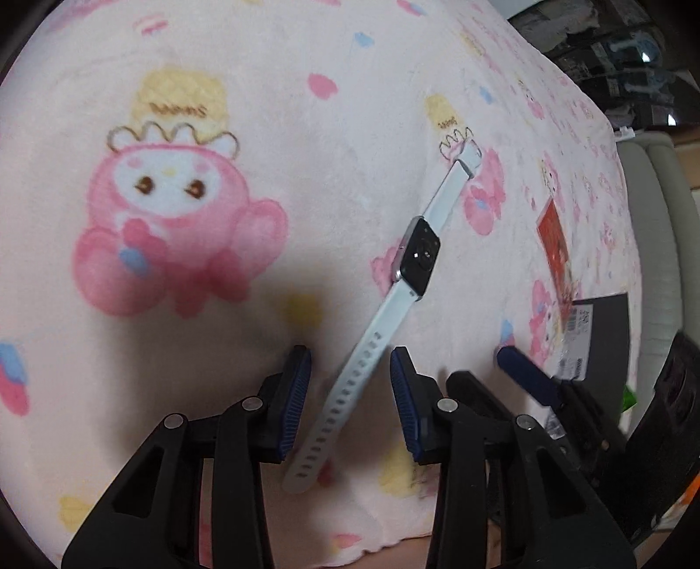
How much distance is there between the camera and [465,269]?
15.5cm

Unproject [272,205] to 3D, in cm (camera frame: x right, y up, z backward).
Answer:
(-2.9, 3.1, -9.7)

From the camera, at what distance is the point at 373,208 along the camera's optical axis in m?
0.123

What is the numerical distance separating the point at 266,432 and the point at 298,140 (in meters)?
0.112

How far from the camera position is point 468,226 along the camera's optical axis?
16.1cm

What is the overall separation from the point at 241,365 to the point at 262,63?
0.141 meters

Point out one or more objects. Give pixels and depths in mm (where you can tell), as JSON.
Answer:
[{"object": "pink cartoon-print blanket", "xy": [263, 184], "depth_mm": 96}, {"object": "dark box", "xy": [606, 333]}, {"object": "watch", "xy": [418, 256], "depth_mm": 134}]

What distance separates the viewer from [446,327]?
0.142 meters

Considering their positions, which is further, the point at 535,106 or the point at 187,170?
the point at 535,106

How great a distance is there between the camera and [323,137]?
11.1 cm

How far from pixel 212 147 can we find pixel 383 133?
0.301 ft

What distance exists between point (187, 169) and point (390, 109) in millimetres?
121

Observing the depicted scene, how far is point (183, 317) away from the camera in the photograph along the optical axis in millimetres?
78

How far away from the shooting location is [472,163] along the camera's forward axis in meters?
0.172

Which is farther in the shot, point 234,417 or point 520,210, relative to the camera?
point 520,210

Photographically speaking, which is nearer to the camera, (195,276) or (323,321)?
(195,276)

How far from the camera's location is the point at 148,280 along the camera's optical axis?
0.072 m

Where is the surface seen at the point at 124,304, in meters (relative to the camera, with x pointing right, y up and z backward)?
(-0.074, -0.006, -0.066)
